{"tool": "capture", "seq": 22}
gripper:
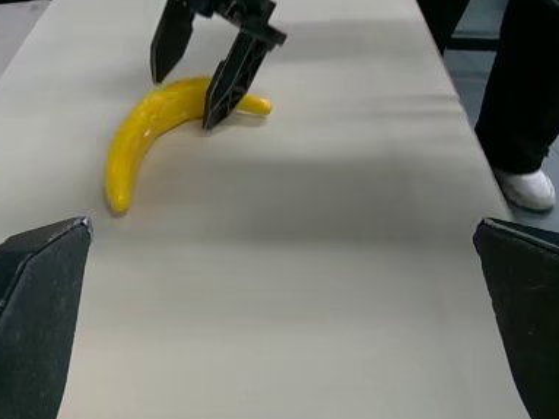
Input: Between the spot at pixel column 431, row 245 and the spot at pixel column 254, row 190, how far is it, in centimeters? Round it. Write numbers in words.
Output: Eleven centimetres
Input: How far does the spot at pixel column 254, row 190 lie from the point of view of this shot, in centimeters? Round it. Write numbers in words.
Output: Thirty-seven centimetres
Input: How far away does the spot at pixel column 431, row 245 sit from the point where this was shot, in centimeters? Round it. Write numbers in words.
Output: Thirty-three centimetres
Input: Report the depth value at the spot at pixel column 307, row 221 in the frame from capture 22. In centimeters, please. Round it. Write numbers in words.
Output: Thirty-five centimetres
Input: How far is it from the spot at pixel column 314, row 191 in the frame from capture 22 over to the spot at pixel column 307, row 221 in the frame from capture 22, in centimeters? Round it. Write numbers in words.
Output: Three centimetres
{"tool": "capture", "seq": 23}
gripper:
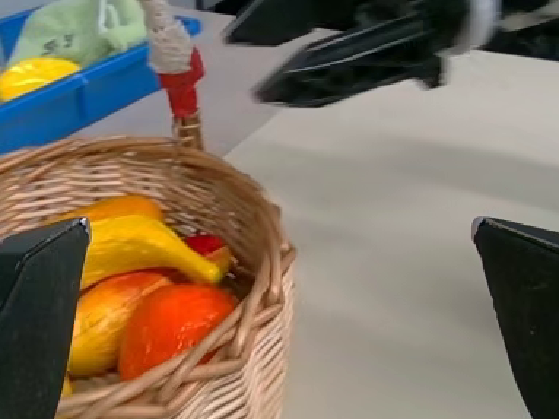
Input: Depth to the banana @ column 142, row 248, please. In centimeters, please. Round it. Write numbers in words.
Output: Twenty-nine centimetres
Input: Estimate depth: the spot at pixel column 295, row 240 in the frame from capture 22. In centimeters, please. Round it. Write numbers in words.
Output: Thirty-four centimetres
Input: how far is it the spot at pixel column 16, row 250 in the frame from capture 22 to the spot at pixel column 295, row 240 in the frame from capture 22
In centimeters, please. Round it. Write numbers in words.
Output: Twenty-seven centimetres
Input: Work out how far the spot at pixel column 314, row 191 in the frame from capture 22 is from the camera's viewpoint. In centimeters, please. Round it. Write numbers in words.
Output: Thirty-seven centimetres
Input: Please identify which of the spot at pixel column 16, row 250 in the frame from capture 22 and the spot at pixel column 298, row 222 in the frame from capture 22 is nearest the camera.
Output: The spot at pixel column 16, row 250 in the frame from capture 22
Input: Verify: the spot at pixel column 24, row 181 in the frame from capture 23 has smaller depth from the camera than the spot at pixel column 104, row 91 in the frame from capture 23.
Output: Yes
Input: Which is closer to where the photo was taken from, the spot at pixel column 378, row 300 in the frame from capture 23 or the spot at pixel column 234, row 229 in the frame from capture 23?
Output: The spot at pixel column 234, row 229 in the frame from capture 23
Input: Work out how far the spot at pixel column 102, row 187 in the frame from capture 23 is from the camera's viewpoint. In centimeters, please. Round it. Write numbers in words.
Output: Thirty-four centimetres
